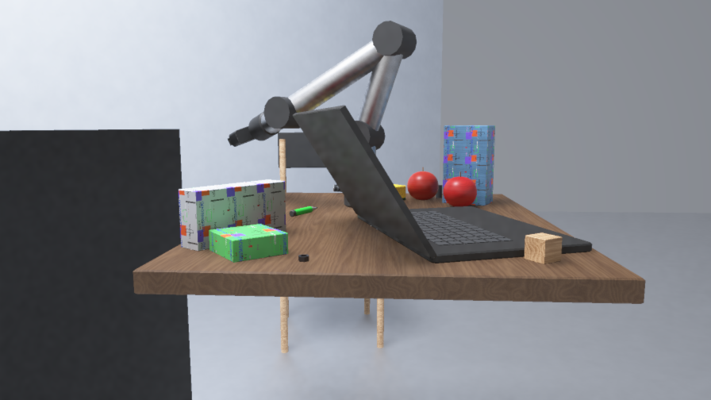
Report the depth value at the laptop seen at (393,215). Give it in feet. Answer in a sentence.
The laptop seen at (393,215) lies at roughly 2.3 ft from the camera.

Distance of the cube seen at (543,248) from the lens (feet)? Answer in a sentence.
The distance from the camera to the cube seen at (543,248) is 2.1 ft.

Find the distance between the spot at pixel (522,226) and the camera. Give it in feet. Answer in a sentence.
The distance from the camera to the spot at pixel (522,226) is 2.7 ft.

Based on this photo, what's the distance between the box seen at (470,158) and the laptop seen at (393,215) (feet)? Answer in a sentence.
The box seen at (470,158) and the laptop seen at (393,215) are 1.6 ft apart.

